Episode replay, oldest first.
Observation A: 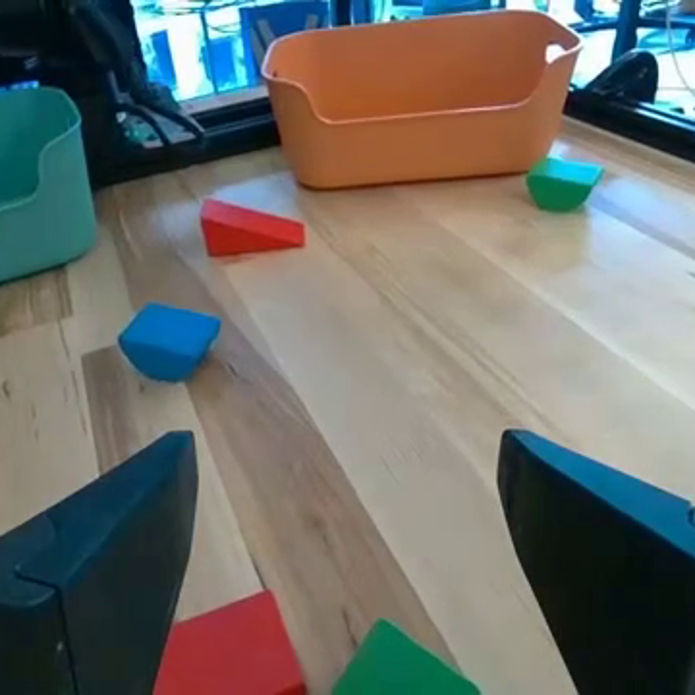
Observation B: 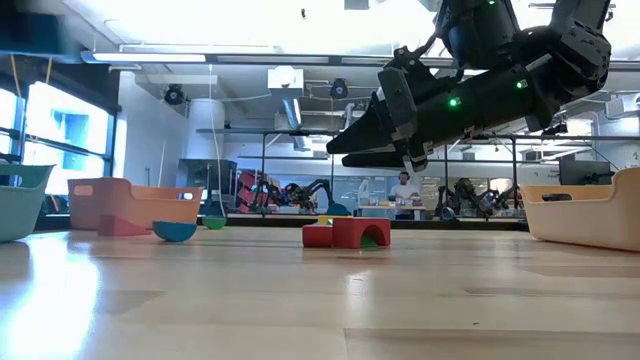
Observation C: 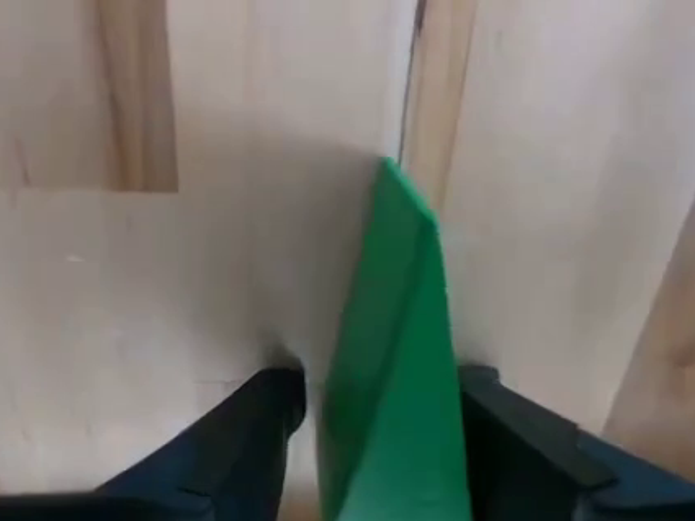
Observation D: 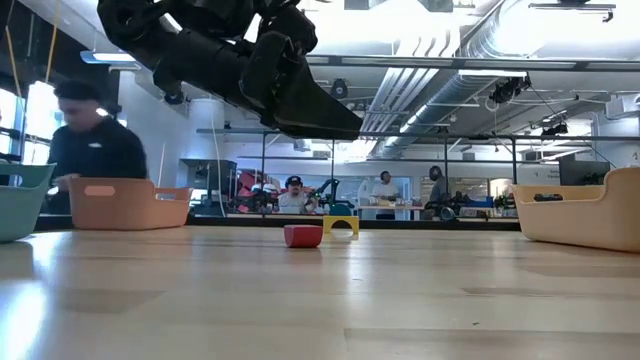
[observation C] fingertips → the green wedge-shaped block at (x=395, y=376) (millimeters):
29
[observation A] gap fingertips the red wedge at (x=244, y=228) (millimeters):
280
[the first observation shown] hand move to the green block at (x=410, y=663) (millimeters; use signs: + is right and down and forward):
[18, 72, 22]
